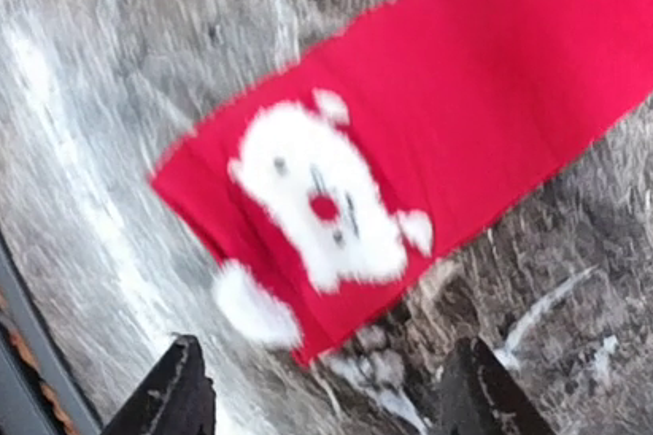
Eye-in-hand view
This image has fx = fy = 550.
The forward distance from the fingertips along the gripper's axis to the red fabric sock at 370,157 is 4 inches.
